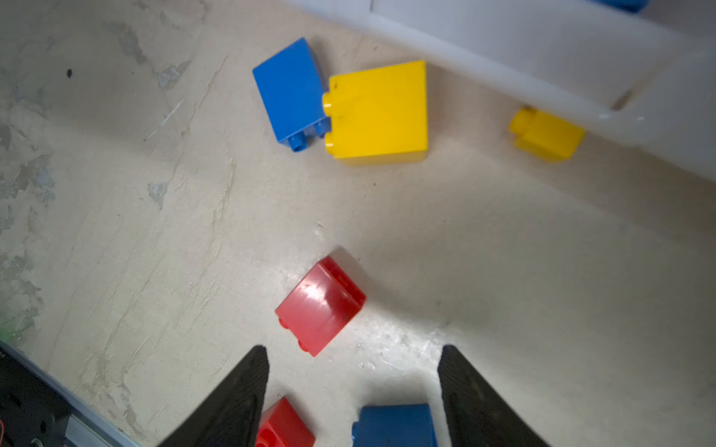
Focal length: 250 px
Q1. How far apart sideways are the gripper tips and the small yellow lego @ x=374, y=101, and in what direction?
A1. Around 0.010 metres to the right.

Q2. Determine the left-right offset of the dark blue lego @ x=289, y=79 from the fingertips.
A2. 0.030 metres to the left.

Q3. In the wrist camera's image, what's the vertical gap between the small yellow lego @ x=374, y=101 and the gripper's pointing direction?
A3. Go 0.082 metres up.

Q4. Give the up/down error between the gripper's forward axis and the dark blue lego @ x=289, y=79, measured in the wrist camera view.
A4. A correction of 0.089 metres up.

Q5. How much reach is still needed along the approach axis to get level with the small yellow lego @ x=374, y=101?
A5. 0.049 metres along the approach axis.

